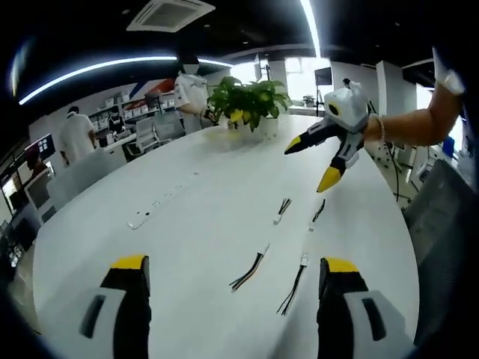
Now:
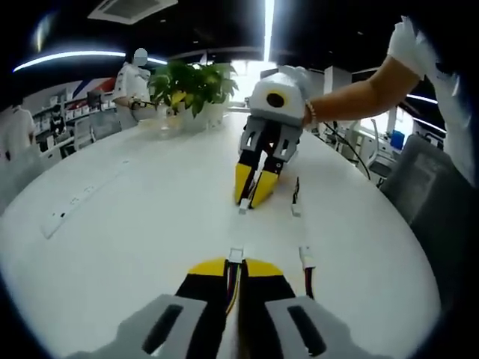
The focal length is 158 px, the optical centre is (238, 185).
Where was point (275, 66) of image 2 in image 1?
[329, 63]
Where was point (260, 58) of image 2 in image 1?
[312, 55]
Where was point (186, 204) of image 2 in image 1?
[242, 214]
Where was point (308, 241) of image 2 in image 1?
[312, 249]
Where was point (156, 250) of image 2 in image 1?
[219, 241]
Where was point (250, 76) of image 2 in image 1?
[305, 74]
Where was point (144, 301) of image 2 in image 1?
[207, 267]
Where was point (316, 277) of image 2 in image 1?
[307, 272]
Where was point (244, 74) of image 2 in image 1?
[299, 72]
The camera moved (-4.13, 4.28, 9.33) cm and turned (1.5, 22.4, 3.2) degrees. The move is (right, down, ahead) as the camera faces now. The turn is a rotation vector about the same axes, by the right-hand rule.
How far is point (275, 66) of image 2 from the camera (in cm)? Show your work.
Match in image 1: (329, 63)
Lens distortion: too large to triangulate
Depth: about 398.1 cm
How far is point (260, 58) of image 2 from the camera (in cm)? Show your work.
Match in image 1: (312, 55)
Lens distortion: too large to triangulate
Depth: about 390.6 cm
